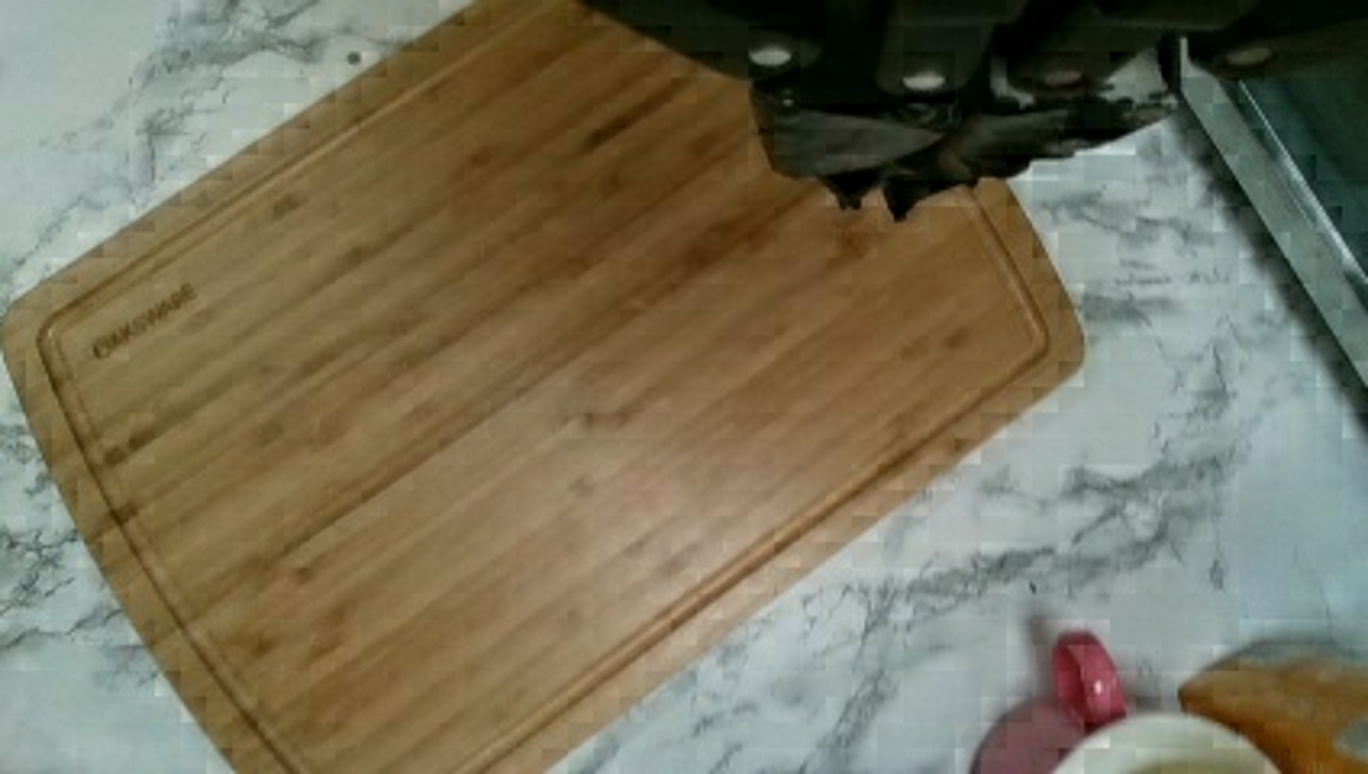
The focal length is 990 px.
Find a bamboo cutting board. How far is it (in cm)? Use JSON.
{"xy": [485, 388], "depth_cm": 43.6}
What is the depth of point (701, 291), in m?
0.45
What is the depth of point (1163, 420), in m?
0.47
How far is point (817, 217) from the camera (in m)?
0.45
